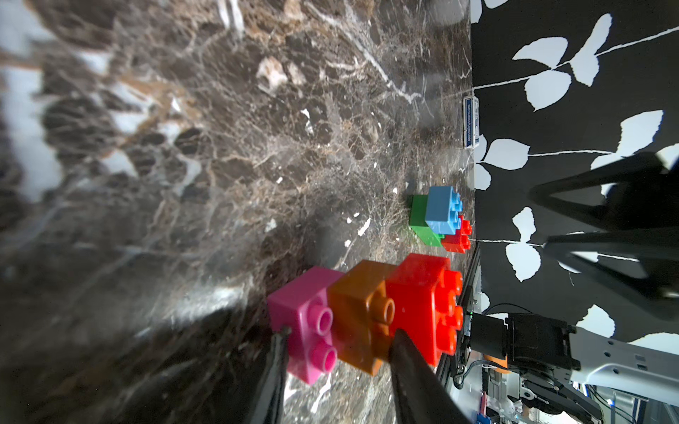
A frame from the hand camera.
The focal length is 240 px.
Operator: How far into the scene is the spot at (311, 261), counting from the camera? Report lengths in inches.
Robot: 4.8
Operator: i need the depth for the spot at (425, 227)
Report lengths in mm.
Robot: 225
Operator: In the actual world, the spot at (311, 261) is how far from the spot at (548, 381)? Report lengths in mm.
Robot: 487
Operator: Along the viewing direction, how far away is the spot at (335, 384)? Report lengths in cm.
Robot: 13.9
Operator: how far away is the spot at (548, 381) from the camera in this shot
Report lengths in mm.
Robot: 372
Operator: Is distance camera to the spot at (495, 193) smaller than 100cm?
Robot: Yes.
